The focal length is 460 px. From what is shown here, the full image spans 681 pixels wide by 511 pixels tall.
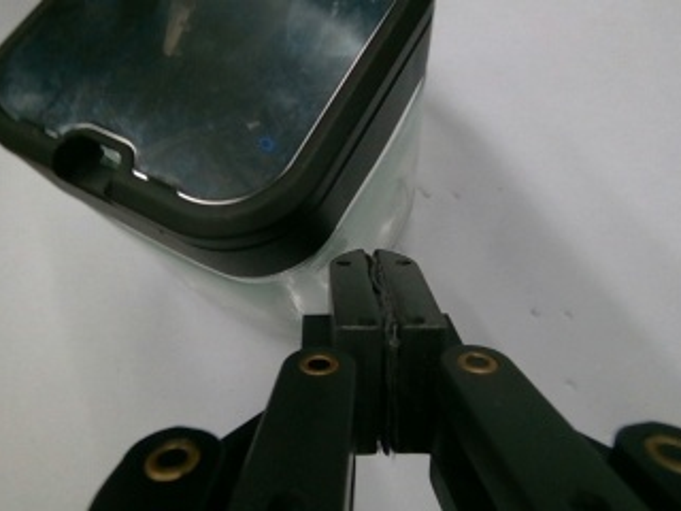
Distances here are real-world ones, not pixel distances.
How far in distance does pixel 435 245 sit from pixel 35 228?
0.497 feet

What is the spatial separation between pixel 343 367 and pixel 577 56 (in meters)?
0.172

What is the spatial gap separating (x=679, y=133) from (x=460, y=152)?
7.6 cm

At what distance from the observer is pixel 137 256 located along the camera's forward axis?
0.547ft

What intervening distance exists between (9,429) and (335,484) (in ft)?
0.493

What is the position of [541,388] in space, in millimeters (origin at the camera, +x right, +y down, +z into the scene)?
(60, 39, 138)

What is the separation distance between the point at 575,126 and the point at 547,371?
9.0 centimetres

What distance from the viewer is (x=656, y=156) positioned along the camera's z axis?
0.162 metres

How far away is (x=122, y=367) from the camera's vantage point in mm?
152

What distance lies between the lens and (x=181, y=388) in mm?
147

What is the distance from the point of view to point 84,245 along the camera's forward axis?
0.559 ft

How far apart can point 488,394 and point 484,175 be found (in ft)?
0.386

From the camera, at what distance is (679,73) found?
17.3 cm

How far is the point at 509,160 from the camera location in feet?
0.546

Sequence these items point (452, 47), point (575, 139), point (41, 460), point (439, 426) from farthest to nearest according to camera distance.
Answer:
point (452, 47), point (575, 139), point (41, 460), point (439, 426)

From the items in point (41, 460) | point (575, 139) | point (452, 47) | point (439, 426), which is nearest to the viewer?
point (439, 426)

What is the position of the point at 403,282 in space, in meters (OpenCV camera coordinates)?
(0.012, 0.005, 0.090)

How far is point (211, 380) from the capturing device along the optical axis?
0.147m

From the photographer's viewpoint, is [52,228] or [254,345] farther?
[52,228]

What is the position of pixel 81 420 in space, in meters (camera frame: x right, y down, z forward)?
(-0.084, 0.053, 0.147)

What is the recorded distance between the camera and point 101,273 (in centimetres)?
16.6

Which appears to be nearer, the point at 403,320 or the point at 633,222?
the point at 403,320

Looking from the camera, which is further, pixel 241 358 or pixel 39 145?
pixel 241 358
